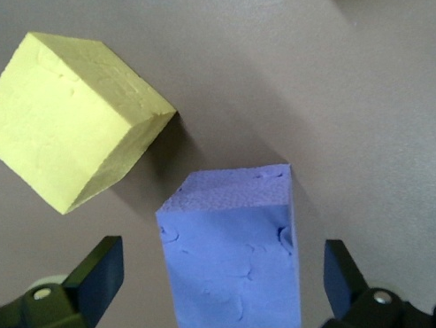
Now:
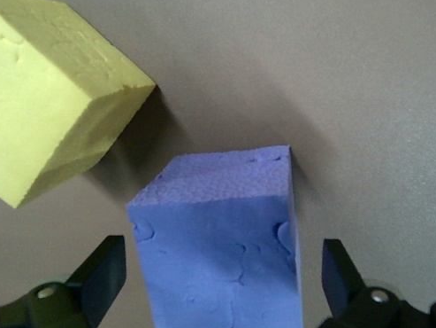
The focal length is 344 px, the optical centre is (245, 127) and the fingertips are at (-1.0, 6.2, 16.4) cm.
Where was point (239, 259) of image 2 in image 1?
[249, 257]
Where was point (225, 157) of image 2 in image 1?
[235, 173]
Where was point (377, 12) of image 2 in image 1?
[363, 54]
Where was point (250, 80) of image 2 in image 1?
[257, 107]
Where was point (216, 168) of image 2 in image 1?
[227, 183]
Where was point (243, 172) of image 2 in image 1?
[251, 186]
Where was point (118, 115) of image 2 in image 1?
[145, 137]
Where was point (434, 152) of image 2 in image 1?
[413, 170]
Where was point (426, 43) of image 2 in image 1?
[404, 80]
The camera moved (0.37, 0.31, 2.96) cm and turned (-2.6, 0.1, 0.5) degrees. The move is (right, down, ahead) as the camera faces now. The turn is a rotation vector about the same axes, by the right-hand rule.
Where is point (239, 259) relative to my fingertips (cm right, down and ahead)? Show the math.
Match in image 1: (249, 257)
Lens distortion: small, but the point shifts too little to triangulate reliably
Estimated depth ~ 12.5 cm
Right of the camera = (x - centre x) * depth / focal length = (239 - 245) * 12.5 / 344 = -0.2 cm
Down from the camera = (y - centre y) * depth / focal length = (259 - 127) * 12.5 / 344 = 4.8 cm
From the fingertips = (right, down, depth) - fingertips = (-0.2, 4.8, 12.5) - (-1.0, 6.2, 16.4) = (0.8, -1.4, -3.9) cm
Would closing now pinch that exact spot? maybe
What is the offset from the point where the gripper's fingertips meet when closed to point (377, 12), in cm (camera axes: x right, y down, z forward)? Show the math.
Match in image 1: (363, 54)
Lens distortion: small
Corrected for the turn = (363, 54) rotated by (2.6, -0.1, -0.5) degrees = (363, 37)
Disparity in y = 37 - 12 = 25 px
Pixels from centre = 37 - 127 = -90 px
Depth = (focal length * move down - pixels from centre * move ahead) / disparity = (344 * 0.31 - (-90) * 2.96) / 25 = (106.64 - (-266.4)) / 25 = 373.04 / 25 = 14.9 cm
Right of the camera = (x - centre x) * depth / focal length = (377 - 245) * 14.9 / 344 = 5.7 cm
Down from the camera = (y - centre y) * depth / focal length = (12 - 127) * 14.9 / 344 = -5.0 cm
From the fingertips = (right, down, depth) - fingertips = (5.7, -5.0, 14.9) - (-1.0, 6.2, 16.4) = (6.7, -11.2, -1.5) cm
Would closing now pinch that exact spot? no
